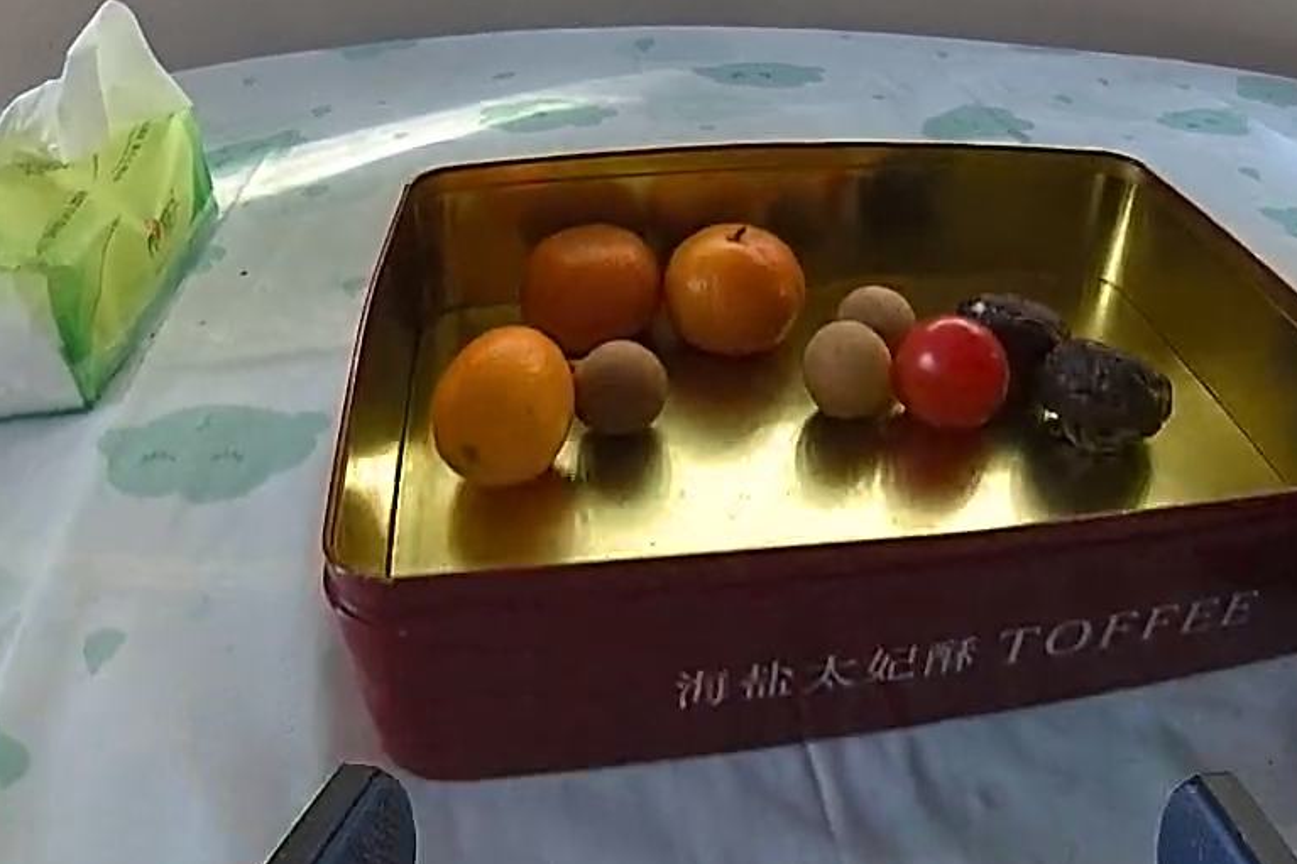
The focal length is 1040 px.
Prompt: Which direction in the image, down or up, should the green tissue pack be moved toward the dark red tin located at [881, 650]?
Response: Down.

Prompt: Given that the green tissue pack won't move, must the dark red tin located at [881, 650] go left or right to reach it?
Response: Left.

Prompt: Relative to the red tomato located at [952, 371], where is the dark red tin located at [881, 650] along the camera's left/right, up/down and forward/back axes? Answer in cm.
Response: 2.6 centimeters left, 6.0 centimeters down, 8.2 centimeters back.

